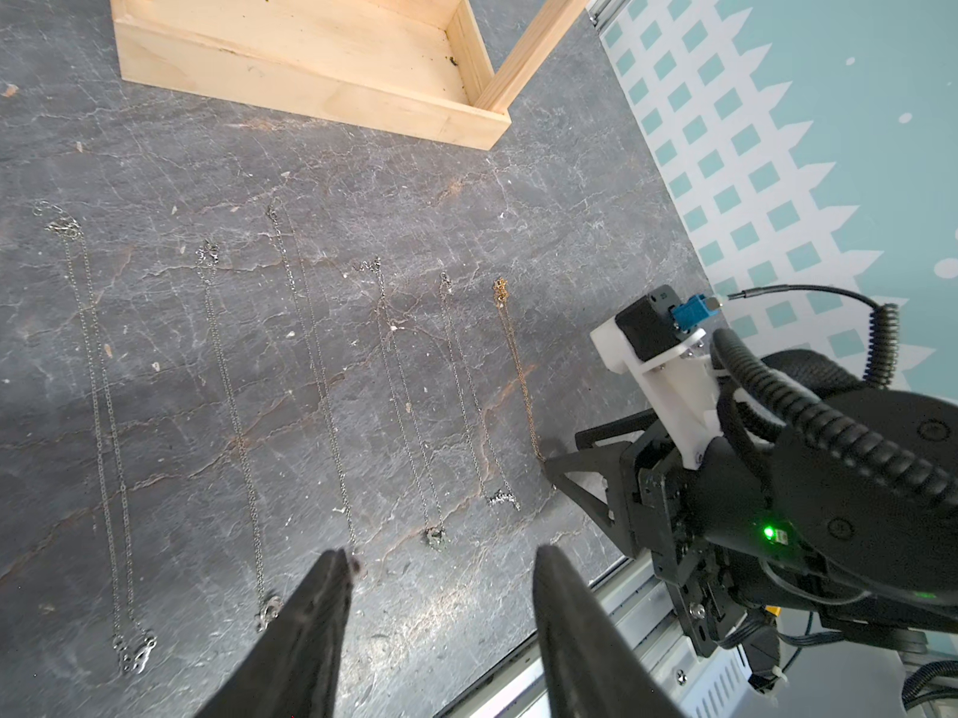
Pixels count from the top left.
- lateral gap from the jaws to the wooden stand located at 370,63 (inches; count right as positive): -2.2
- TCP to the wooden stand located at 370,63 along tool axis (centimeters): 36.9
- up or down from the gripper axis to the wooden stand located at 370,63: up
